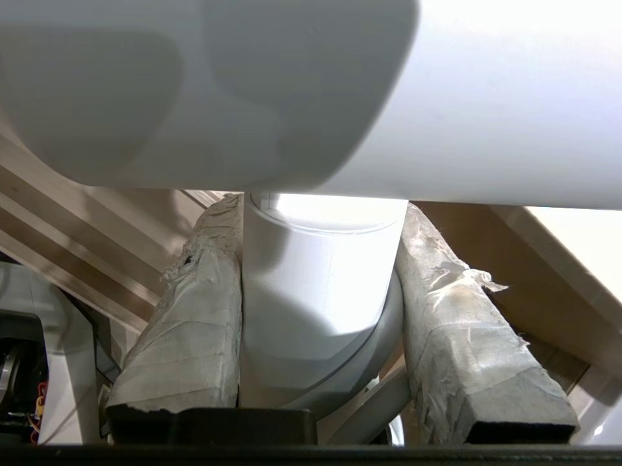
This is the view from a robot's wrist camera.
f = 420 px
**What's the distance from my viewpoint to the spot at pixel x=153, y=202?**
roughly 71.7 cm

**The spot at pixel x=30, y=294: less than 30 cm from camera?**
no

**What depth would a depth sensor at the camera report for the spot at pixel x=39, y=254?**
roughly 52.3 cm

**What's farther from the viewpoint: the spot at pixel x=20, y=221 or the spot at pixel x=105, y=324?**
the spot at pixel x=105, y=324

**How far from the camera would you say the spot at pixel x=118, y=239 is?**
roughly 71.4 cm

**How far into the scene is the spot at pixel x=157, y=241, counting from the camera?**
roughly 73.3 cm

